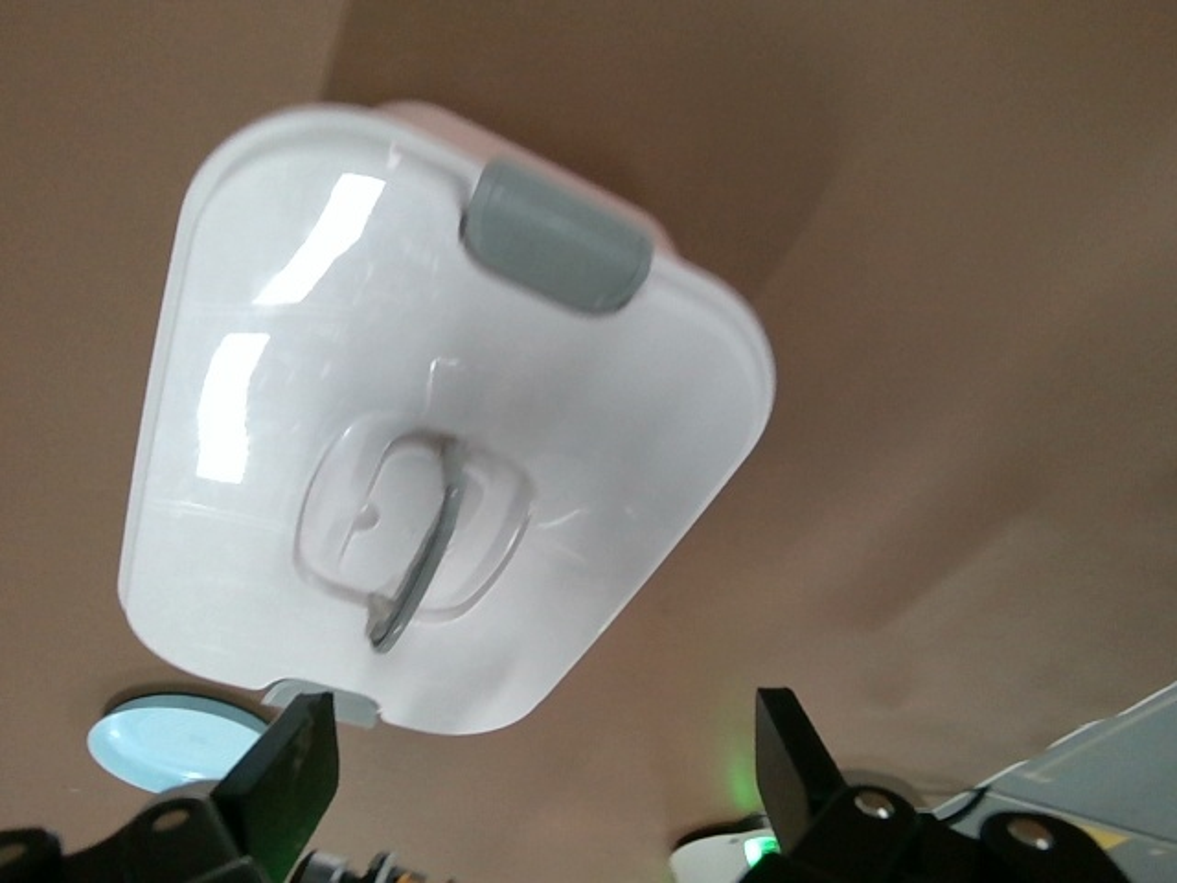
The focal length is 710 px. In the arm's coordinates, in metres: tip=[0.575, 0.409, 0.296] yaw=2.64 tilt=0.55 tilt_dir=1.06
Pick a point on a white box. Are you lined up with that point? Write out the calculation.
White box: at (552, 387)
Spot straight below the gripper: (562, 370)
Offset right in the image ≈ -0.005 m
Offset up in the image ≈ -0.008 m
Image right, in the arm's axes = (cos(yaw), sin(yaw)) = (cos(2.64), sin(2.64)) = (-0.877, 0.481)
Image up, in the arm's axes = (-sin(yaw), cos(yaw)) = (-0.481, -0.877)
Move = offset right · image right + offset up · image up = -0.005 · (-0.877, 0.481) + (-0.008) · (-0.481, -0.877) = (0.008, 0.005) m
New position = tip + move = (0.575, 0.409) + (0.008, 0.005) = (0.583, 0.414) m
Length of the move = √(0.008² + 0.005²) = 0.009 m
Lined up (within 0.02 m)? 0.009 < 0.02, so yes
